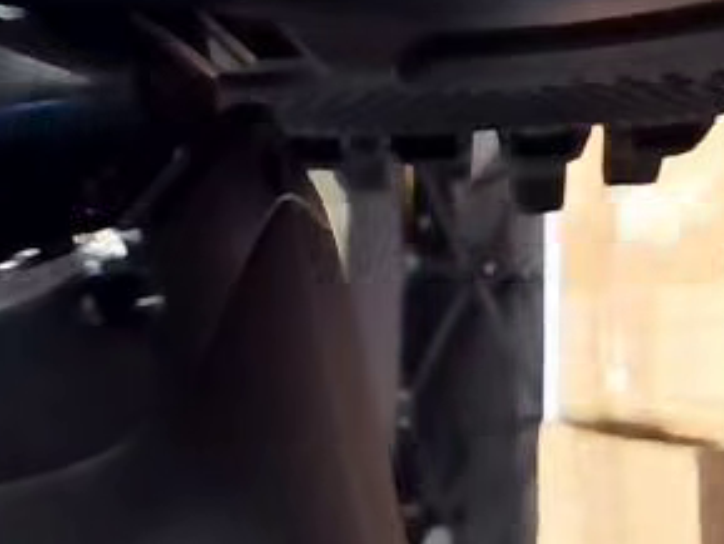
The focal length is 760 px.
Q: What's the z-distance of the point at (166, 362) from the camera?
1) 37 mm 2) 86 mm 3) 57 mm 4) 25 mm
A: 3
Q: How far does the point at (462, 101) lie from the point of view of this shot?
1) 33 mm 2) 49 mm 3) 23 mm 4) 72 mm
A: 4
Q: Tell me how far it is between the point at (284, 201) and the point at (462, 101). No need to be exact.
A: 20 mm
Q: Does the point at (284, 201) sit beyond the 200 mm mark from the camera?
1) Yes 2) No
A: 2
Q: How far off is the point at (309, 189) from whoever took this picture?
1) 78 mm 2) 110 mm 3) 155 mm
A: 1
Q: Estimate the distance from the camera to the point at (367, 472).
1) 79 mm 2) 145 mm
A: 1
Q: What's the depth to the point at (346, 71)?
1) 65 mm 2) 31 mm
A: 1
